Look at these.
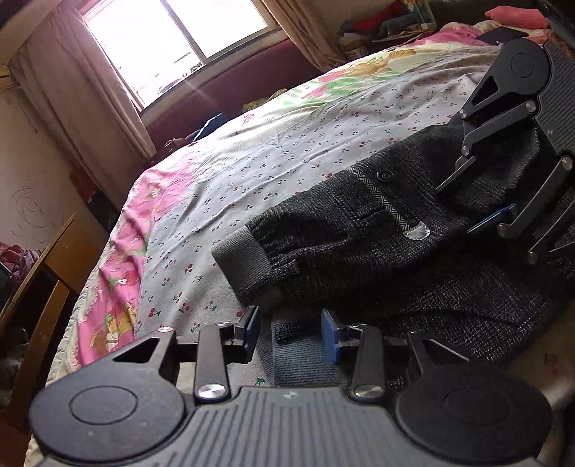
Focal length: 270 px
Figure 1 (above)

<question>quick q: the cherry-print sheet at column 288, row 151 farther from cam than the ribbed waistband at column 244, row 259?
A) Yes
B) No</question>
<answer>A)</answer>
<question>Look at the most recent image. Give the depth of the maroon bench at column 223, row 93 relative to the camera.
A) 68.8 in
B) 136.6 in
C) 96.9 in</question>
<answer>A)</answer>
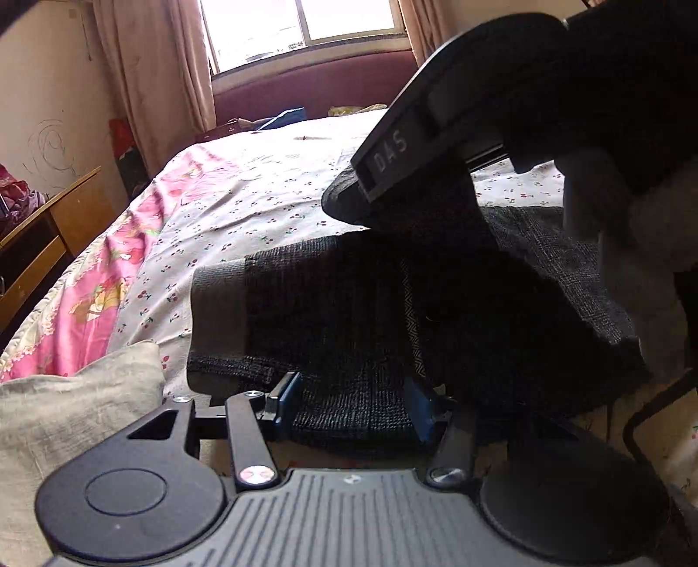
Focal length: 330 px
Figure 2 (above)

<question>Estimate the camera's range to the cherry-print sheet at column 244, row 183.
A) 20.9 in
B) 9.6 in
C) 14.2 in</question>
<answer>A)</answer>
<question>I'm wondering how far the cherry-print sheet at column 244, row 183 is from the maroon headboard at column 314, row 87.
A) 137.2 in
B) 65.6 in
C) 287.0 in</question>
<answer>B)</answer>
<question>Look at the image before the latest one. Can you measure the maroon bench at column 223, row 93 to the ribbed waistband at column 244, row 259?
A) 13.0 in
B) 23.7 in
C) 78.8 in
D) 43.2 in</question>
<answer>C)</answer>
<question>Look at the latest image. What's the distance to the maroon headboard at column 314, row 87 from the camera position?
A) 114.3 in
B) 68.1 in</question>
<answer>B)</answer>
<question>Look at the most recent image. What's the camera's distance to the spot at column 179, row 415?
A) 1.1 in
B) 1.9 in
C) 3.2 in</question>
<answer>C)</answer>
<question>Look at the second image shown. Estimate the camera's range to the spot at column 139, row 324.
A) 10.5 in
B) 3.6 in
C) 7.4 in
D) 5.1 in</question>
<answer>A)</answer>
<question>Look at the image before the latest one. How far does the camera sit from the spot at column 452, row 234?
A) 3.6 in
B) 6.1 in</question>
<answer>B)</answer>
